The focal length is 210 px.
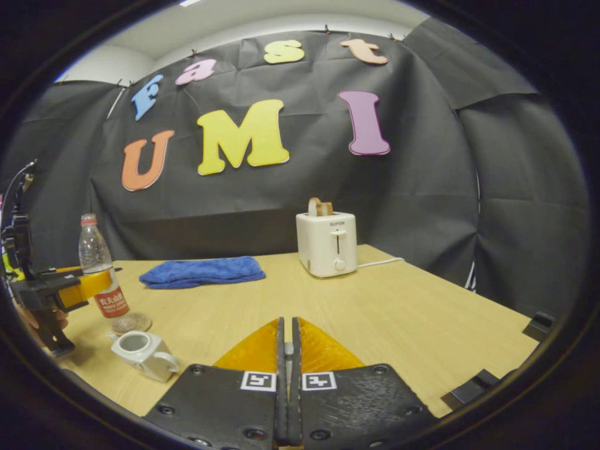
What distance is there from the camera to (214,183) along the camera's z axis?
0.757m

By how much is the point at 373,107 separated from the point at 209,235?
891 mm

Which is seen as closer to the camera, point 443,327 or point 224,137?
point 443,327

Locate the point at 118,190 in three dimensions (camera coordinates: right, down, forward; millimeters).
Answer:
(-911, -236, 730)

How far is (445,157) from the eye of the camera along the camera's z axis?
643 millimetres

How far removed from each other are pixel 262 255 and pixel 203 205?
0.333 m

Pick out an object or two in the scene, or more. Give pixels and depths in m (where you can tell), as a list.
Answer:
- table (401, 325): 0.252 m
- coaster (131, 323): 0.233 m
- bottle (112, 302)

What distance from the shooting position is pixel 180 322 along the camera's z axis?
11.26 inches

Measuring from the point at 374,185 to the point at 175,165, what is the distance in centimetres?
82.6

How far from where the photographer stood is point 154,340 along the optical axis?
15.0 cm

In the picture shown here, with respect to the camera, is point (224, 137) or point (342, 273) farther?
point (224, 137)

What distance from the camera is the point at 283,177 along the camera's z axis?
740mm

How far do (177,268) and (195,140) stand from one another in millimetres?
610

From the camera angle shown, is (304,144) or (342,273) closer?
(342,273)

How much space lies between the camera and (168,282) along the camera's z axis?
0.453 m

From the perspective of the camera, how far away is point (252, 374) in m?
0.063

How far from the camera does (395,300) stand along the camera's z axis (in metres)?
0.339

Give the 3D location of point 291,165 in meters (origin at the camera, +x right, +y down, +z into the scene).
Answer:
(-0.028, -0.248, 0.733)
